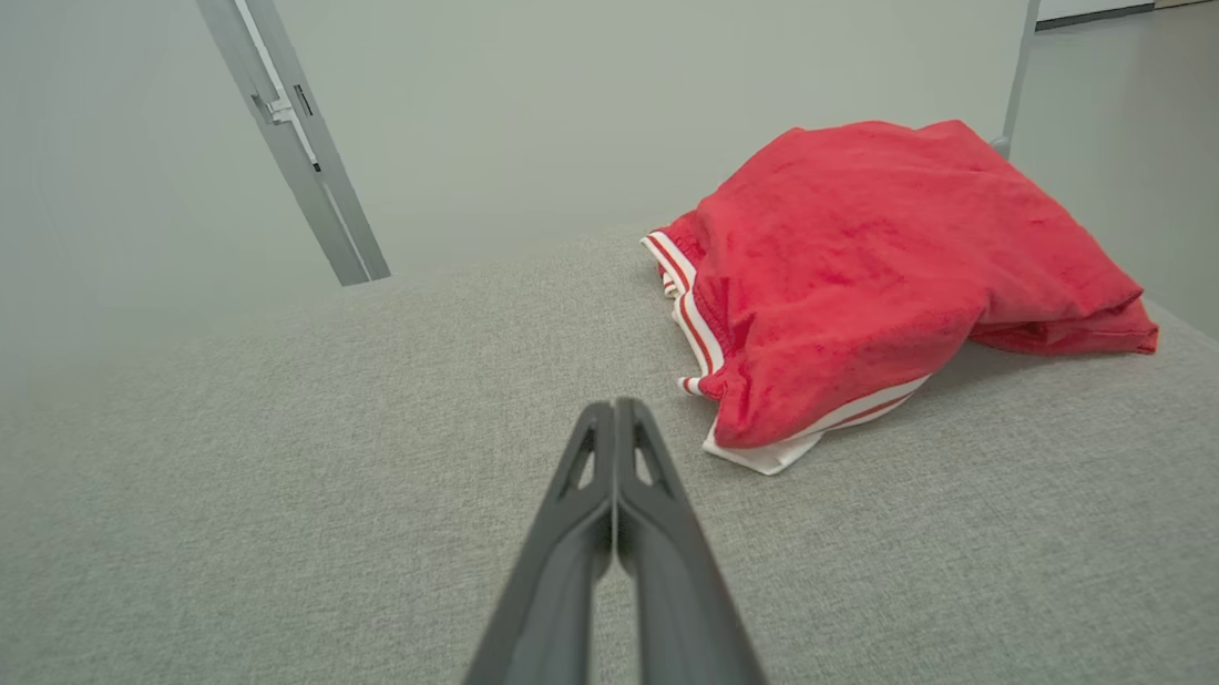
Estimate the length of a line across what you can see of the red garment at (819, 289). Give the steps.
Real size ≈ 19.4 cm
Edge pixels: (685, 332), (1065, 211)
Size in the image = √((1065 - 685)² + (332 - 211)²) = 399 px
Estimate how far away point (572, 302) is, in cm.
35.8
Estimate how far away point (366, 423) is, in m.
0.287
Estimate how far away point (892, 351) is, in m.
0.207
